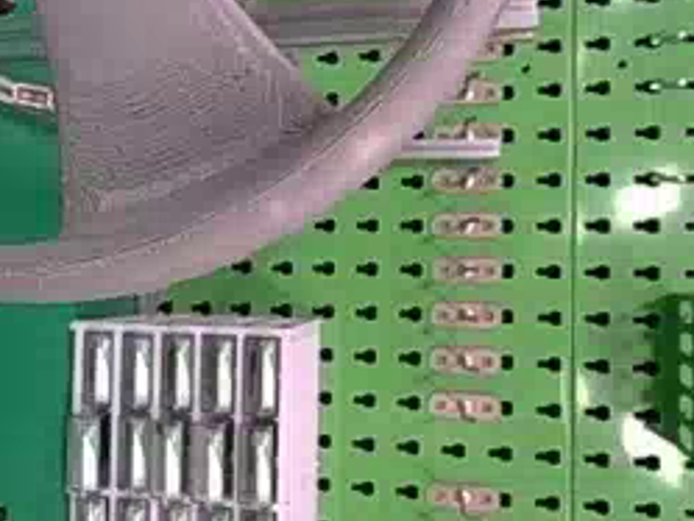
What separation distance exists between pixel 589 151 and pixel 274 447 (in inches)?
17.78

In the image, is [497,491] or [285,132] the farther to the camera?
[497,491]

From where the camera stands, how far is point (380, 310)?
689mm

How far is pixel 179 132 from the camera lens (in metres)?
0.165

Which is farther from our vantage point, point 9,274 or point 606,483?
point 606,483

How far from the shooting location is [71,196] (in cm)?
17.4

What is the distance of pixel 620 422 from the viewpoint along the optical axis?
64.7 centimetres

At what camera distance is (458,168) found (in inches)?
26.85

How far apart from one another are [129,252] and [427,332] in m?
0.559

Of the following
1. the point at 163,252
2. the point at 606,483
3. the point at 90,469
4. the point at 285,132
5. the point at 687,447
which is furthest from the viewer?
the point at 606,483

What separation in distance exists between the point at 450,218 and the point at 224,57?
550mm

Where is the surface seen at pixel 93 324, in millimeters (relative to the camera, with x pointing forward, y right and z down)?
(582, -251, 63)

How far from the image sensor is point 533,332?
66.4cm

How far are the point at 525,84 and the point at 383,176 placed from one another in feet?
0.608

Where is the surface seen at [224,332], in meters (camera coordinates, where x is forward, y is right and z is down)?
(0.556, -0.115, 0.067)

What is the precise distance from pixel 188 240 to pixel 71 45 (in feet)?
0.223

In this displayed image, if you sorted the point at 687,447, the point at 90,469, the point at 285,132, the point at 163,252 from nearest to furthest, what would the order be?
the point at 163,252 → the point at 285,132 → the point at 90,469 → the point at 687,447

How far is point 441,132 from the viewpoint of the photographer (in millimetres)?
686

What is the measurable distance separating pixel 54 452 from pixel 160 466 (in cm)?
10.9

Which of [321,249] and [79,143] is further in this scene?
[321,249]

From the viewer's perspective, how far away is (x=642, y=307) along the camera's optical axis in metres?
0.649

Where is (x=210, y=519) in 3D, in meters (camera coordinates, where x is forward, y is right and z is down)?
(0.552, -0.127, 0.241)

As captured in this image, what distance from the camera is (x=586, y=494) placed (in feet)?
2.130
